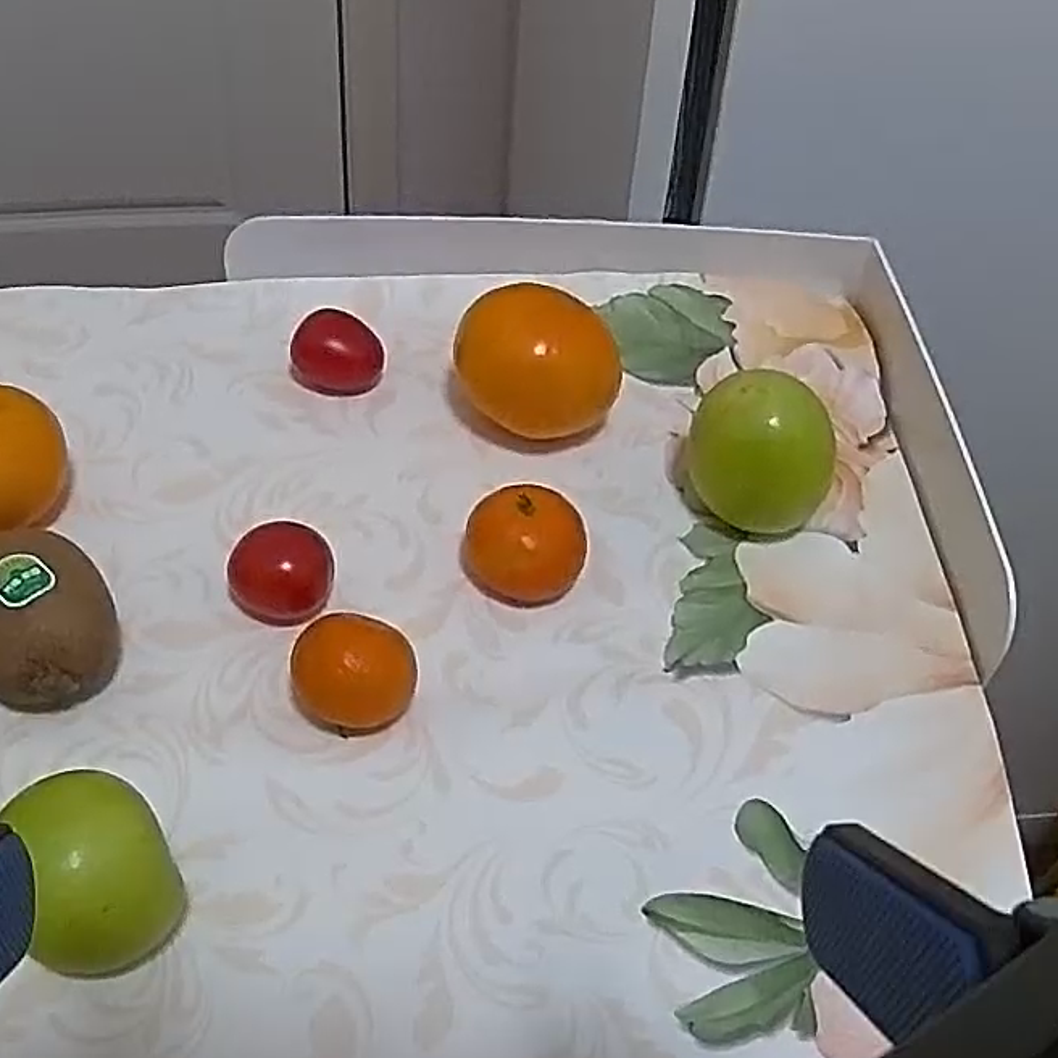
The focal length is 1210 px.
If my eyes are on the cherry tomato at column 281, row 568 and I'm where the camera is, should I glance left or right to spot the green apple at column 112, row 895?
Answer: left
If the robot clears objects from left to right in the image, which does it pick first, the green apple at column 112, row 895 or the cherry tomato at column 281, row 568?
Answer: the green apple
